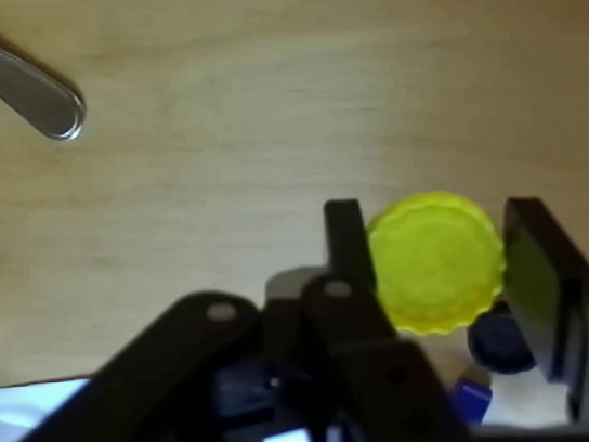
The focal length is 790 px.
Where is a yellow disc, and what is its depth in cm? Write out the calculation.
Pixel: (432, 236)
Endpoints: (427, 193), (450, 330)
Size in the image = √((450 - 427)² + (330 - 193)²) = 139 px
True size ≈ 2.8 cm
Depth = focal length · true size / size in the image = 790 · 2.8 / 139 = 15.9 cm
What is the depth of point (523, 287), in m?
0.154
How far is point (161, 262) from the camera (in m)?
0.341
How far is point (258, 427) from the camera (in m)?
0.120
